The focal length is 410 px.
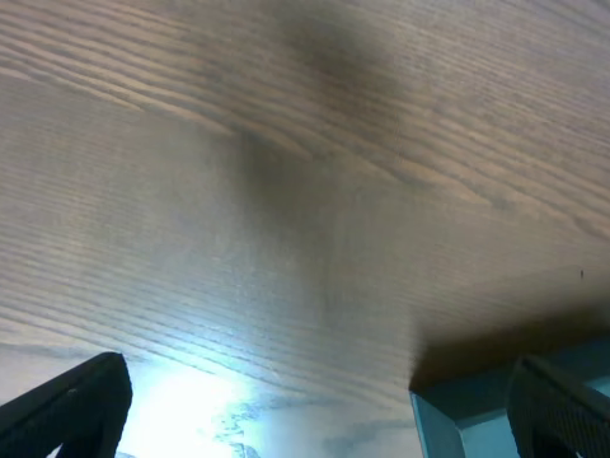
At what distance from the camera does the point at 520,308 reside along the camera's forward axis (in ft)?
1.134

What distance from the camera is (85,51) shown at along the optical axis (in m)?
0.326

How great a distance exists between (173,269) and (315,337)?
12.1cm

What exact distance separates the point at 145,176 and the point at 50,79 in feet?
0.342

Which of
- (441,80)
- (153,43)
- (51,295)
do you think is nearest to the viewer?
(51,295)

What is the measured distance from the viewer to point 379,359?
1.072 ft

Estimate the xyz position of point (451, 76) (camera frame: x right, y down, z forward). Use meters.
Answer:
(0.130, -0.134, 0.361)

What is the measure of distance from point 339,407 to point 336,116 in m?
0.234

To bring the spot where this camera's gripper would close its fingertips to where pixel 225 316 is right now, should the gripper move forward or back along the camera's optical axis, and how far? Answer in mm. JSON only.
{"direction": "forward", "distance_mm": 221}

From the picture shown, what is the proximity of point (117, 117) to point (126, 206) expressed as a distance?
70 millimetres

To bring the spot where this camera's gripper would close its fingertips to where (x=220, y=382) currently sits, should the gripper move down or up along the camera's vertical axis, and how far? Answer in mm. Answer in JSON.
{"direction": "down", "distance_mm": 81}

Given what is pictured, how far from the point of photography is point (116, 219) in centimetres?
31.4

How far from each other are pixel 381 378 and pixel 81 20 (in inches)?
14.54

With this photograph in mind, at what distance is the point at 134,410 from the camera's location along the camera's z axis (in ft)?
0.989

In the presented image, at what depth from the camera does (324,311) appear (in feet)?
1.069

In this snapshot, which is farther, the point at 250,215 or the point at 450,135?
the point at 450,135

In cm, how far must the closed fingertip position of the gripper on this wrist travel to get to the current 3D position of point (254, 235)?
23.6

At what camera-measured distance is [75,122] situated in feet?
1.046

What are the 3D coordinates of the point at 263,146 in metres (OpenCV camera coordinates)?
(-0.033, -0.066, 0.334)

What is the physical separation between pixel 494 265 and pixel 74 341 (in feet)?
1.104

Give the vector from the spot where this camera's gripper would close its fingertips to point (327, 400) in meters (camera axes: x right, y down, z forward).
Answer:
(0.016, 0.099, 0.223)

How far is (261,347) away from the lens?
1.039 feet

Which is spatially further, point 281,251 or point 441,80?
point 441,80

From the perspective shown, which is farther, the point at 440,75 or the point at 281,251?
the point at 440,75

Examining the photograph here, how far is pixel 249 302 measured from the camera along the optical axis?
0.320 metres

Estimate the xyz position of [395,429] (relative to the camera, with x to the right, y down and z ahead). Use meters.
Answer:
(0.072, 0.158, 0.322)

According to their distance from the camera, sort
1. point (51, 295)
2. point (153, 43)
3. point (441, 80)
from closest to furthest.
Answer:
point (51, 295) → point (153, 43) → point (441, 80)
